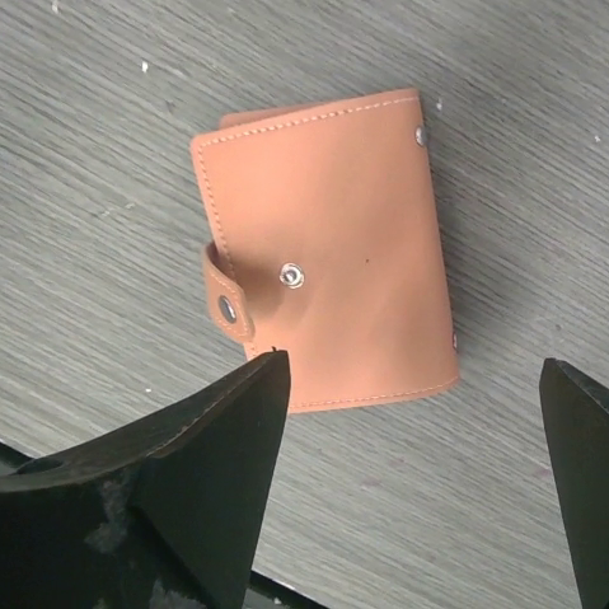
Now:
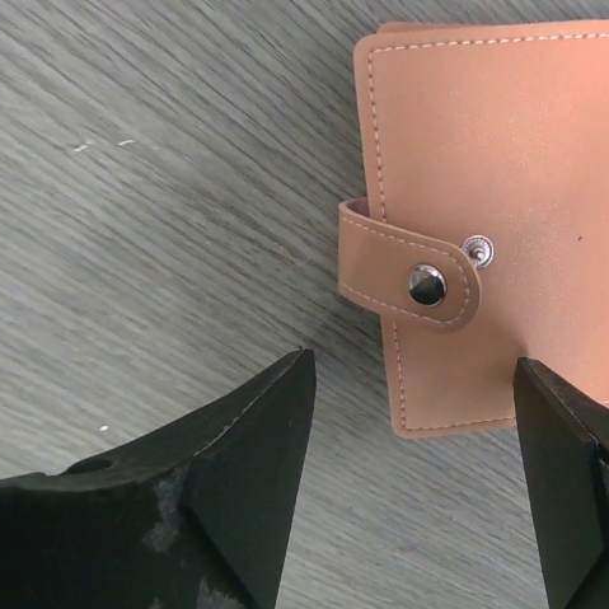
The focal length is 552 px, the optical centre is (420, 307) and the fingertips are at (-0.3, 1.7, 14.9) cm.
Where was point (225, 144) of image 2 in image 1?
[187, 197]
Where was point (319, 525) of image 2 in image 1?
[299, 461]
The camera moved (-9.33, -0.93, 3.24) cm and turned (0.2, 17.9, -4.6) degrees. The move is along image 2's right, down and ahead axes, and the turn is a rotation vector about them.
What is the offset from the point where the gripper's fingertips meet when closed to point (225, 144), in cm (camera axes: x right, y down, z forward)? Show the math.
In image 1: (187, 197)
Lens distortion: small
With the camera's turn undone = (187, 197) rotated by (-0.2, -17.9, 4.6) degrees = (-43, 146)
Parallax in x = -43 - 225 = -268 px
Pixels from centre = -43 - 420 = -463 px
Depth = (focal length * move right - pixels from centre * move ahead) / parallax = (552 * (-9.33) - (-463) * 3.24) / (-268) = (-5150.16 - (-1500.12)) / (-268) = -3650.04 / (-268) = 13.6 cm
Right of the camera = (x - centre x) * depth / focal length = (225 - 420) * 13.6 / 552 = -4.8 cm
Down from the camera = (y - centre y) * depth / focal length = (144 - 307) * 13.6 / 552 = -4.0 cm
Offset = (right, down, depth) - fingertips = (-4.8, -4.0, 13.6) - (-0.3, 1.7, 14.9) = (-4.5, -5.7, -1.3) cm
Is that point where the fingertips would close? no
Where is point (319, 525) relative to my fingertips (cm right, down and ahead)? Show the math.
In image 1: (299, 461)
Lens distortion: small
With the camera's turn undone = (299, 461) rotated by (-0.2, -17.9, 4.6) degrees = (83, 465)
Parallax in x = 83 - 319 = -236 px
Pixels from centre = 83 - 420 = -337 px
Depth = (focal length * move right - pixels from centre * move ahead) / parallax = (552 * (-9.33) - (-337) * 3.24) / (-236) = (-5150.16 - (-1091.88)) / (-236) = -4058.28 / (-236) = 17.2 cm
Right of the camera = (x - centre x) * depth / focal length = (319 - 420) * 17.2 / 552 = -3.1 cm
Down from the camera = (y - centre y) * depth / focal length = (525 - 307) * 17.2 / 552 = 6.8 cm
Offset = (right, down, depth) - fingertips = (-3.1, 6.8, 17.2) - (-0.3, 1.7, 14.9) = (-2.8, 5.1, 2.3) cm
Is that point where the fingertips would close? no
